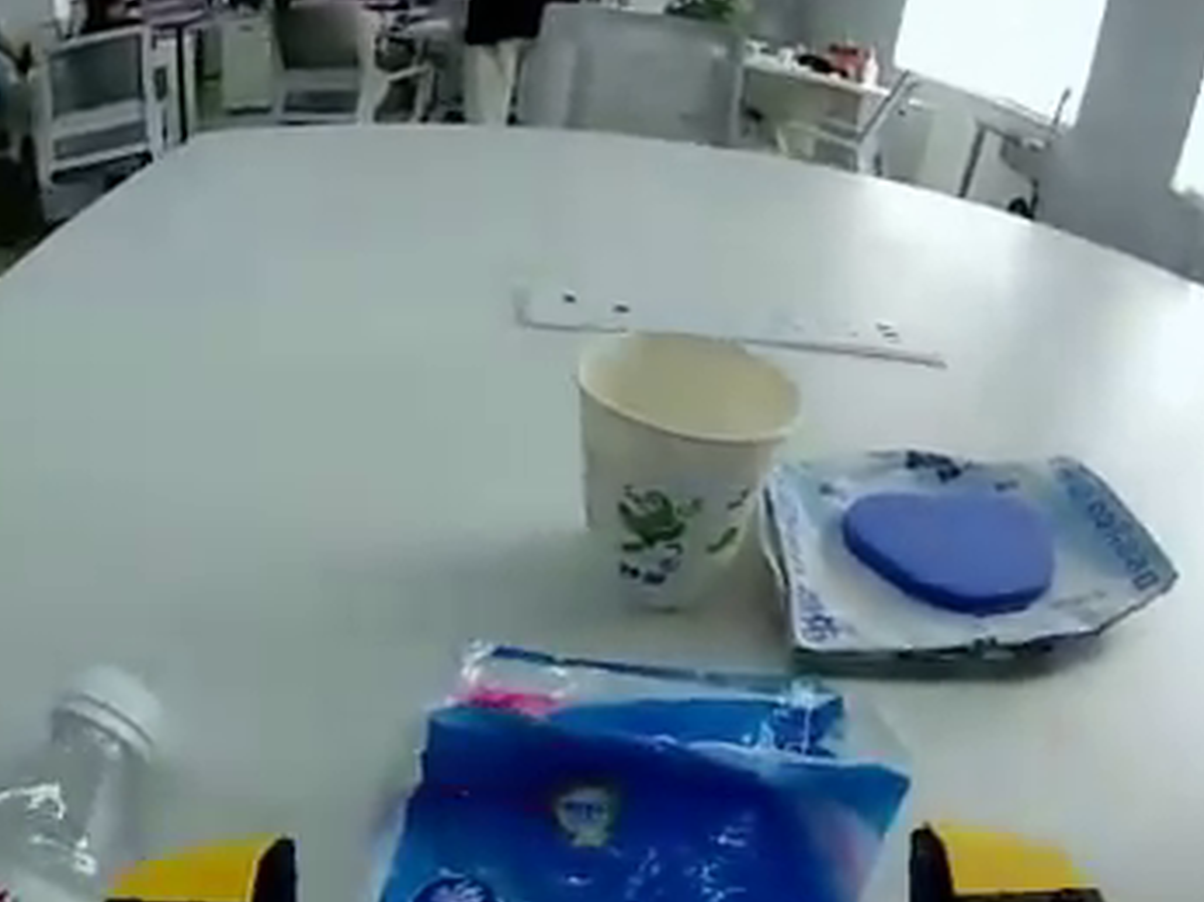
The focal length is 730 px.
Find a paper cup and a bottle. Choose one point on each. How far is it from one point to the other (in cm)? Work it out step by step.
Paper cup: at (730, 414), depth ≈ 25.4 cm
Bottle: at (36, 848), depth ≈ 11.1 cm
Offset in the image plane ≈ 19.9 cm
Depth offset = 25.4 - 11.1 = 14.3 cm
Distance = √(offset in the image plane² + depth offset²) = √(19.9² + 14.3²) = 24.5 cm
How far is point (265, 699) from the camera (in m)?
0.211
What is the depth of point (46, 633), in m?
0.211
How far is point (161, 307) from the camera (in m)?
0.402
